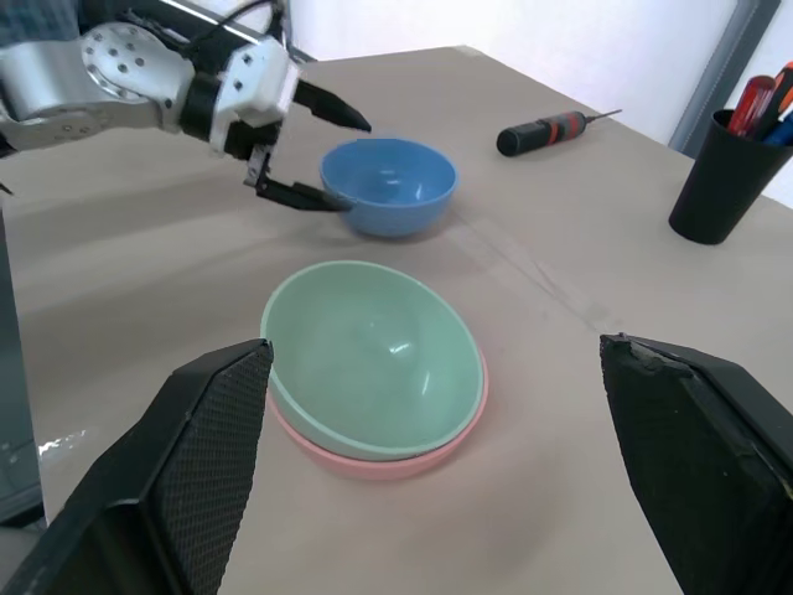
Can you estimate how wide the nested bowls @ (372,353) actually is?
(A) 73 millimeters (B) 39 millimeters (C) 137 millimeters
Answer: C
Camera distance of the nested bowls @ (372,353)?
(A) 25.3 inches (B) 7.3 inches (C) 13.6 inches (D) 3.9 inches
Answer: C
